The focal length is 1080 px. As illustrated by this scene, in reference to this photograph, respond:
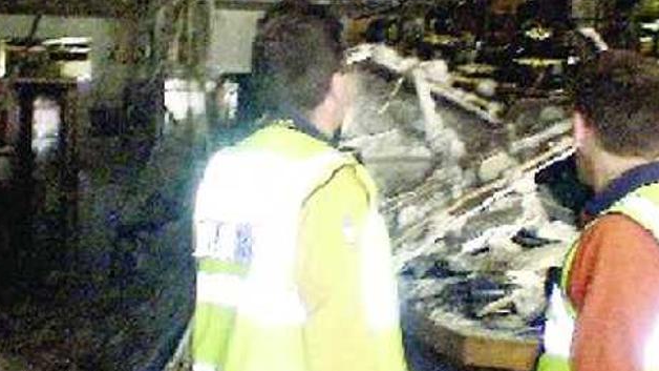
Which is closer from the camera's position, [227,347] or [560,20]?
[227,347]

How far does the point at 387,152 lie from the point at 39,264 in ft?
27.1

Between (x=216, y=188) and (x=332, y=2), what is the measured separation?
664 centimetres

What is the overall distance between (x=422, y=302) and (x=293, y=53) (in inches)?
118

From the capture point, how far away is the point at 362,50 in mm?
8163

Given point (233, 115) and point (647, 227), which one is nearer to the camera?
point (647, 227)

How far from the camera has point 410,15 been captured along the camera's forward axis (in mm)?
10002

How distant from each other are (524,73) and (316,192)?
7004 millimetres

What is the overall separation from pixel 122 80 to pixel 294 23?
39.2 feet

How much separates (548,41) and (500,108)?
2078mm

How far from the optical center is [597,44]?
25.9 ft

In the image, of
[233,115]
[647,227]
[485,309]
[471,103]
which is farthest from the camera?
[233,115]

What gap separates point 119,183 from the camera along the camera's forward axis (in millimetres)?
14254

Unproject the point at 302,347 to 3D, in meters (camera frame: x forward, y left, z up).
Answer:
(2.59, 0.06, -0.38)

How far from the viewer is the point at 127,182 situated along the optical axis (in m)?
13.9

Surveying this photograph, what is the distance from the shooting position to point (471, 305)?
5328mm

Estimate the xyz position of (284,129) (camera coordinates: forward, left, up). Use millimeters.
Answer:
(2721, 112, 139)

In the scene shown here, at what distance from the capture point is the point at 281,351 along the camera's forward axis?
102 inches

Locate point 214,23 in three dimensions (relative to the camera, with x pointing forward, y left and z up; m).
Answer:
(11.56, 1.22, 1.72)

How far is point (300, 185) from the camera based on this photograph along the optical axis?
2611 mm

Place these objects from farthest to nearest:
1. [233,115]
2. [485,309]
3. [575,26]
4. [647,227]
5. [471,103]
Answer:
[233,115]
[575,26]
[471,103]
[485,309]
[647,227]

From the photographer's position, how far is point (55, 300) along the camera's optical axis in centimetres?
1244

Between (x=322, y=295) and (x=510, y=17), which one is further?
(x=510, y=17)
